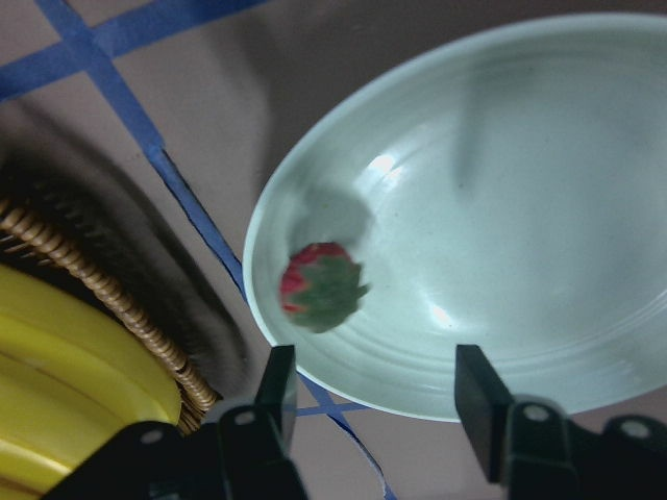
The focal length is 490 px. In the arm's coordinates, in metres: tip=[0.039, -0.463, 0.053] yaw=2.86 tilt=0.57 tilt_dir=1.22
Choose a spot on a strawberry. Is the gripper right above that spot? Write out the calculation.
Strawberry: pixel (320, 291)
Spot straight below the gripper: (376, 261)
Error right in the picture ≈ -0.021 m
Error up in the picture ≈ -0.003 m
Picture right, in the arm's axes = (cos(yaw), sin(yaw)) = (cos(2.86), sin(2.86)) = (-0.961, 0.278)
Picture up, in the arm's axes = (-sin(yaw), cos(yaw)) = (-0.278, -0.961)
Move = error right · picture right + error up · picture up = -0.021 · (-0.961, 0.278) + (-0.003) · (-0.278, -0.961) = (0.021, -0.003) m
New position = tip + move = (0.039, -0.463) + (0.021, -0.003) = (0.060, -0.466) m
Length of the move = √(0.021² + (-0.003)²) = 0.021 m
Lined up (within 0.02 m)? 0.021 ≥ 0.02, so no
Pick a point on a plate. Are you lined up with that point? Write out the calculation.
Plate: pixel (490, 177)
Spot straight below the gripper: (376, 261)
Error right in the picture ≈ 0.037 m
Error up in the picture ≈ 0.041 m
Picture right, in the arm's axes = (cos(yaw), sin(yaw)) = (cos(2.86), sin(2.86)) = (-0.961, 0.278)
Picture up, in the arm's axes = (-sin(yaw), cos(yaw)) = (-0.278, -0.961)
Move = error right · picture right + error up · picture up = 0.037 · (-0.961, 0.278) + 0.041 · (-0.278, -0.961) = (-0.047, -0.029) m
New position = tip + move = (0.039, -0.463) + (-0.047, -0.029) = (-0.008, -0.492) m
Length of the move = √((-0.047)² + (-0.029)²) = 0.055 m
Lined up (within 0.02 m)? 0.055 ≥ 0.02, so no
